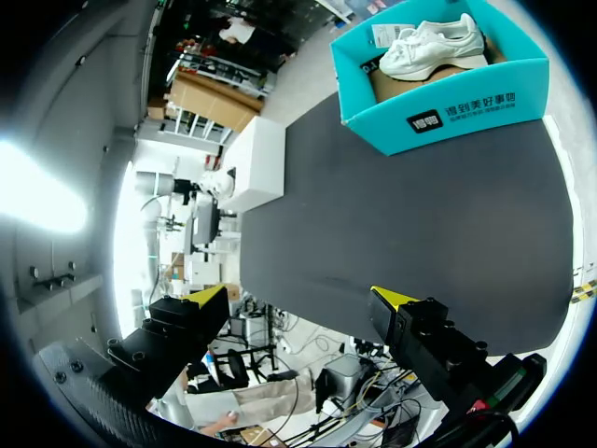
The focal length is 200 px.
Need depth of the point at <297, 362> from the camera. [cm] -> 164.0cm
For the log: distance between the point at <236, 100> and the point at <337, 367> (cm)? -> 386.9cm
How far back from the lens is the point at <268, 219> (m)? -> 0.778m
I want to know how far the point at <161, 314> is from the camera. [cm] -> 6.1cm
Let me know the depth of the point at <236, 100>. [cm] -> 293.0cm
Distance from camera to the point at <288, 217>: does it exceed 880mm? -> nope
